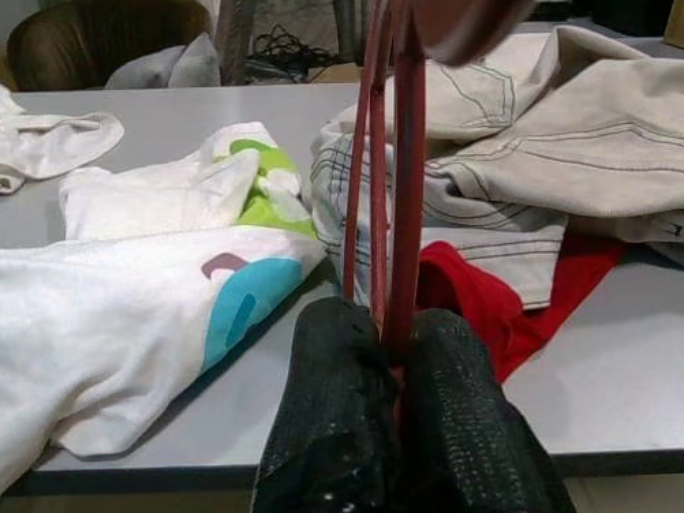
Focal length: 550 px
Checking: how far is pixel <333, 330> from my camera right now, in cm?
7.9 centimeters.
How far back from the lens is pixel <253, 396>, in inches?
10.5 inches.
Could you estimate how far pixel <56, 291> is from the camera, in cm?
24.7 centimeters.
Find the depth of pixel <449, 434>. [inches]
2.5 inches.
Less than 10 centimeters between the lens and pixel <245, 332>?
No.
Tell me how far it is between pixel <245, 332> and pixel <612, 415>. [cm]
18.3 centimeters.
